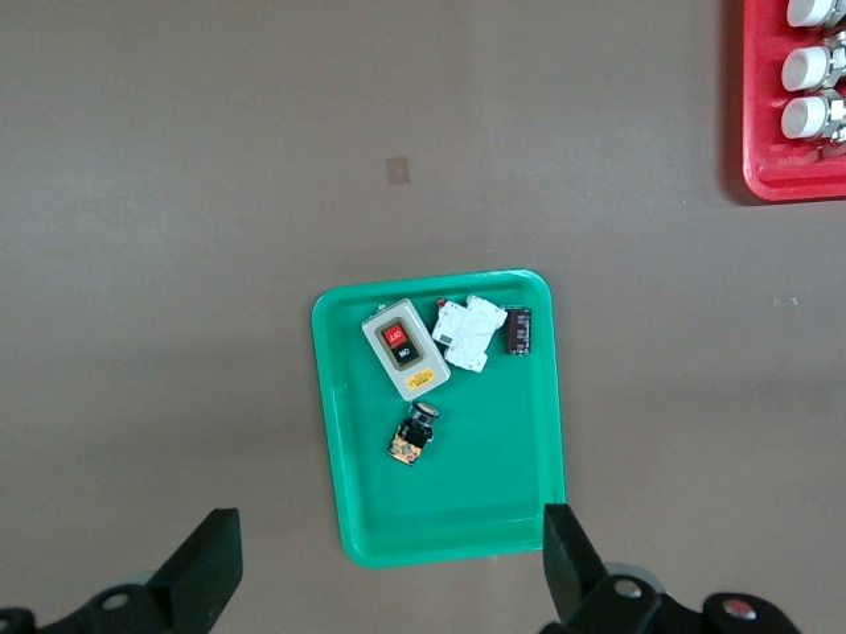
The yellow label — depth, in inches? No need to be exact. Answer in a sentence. The yellow label has a depth from the camera of 21 in.
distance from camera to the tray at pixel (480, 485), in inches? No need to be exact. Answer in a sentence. The tray at pixel (480, 485) lies at roughly 24 in from the camera.
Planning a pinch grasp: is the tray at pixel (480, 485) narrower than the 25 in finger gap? yes
